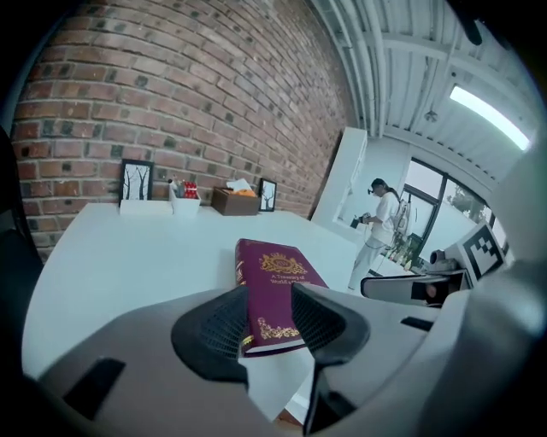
<question>quick check: the point at (x=254, y=210) or the book at (x=278, y=268) closer to cam?
A: the book at (x=278, y=268)
B: the point at (x=254, y=210)</question>
<answer>A</answer>
<question>what is distance of the point at (x=357, y=262) to the camera
A: 2646 mm
B: 1266 mm
C: 5530 mm
D: 606 mm</question>
<answer>B</answer>
<question>What distance separates the point at (x=350, y=120) from the camera?
A: 3158 mm
B: 2105 mm
C: 1403 mm
D: 936 mm</question>
<answer>C</answer>
<question>The point at (x=162, y=300) or the point at (x=329, y=134): which one is nearer the camera?
A: the point at (x=329, y=134)
B: the point at (x=162, y=300)</question>
<answer>B</answer>
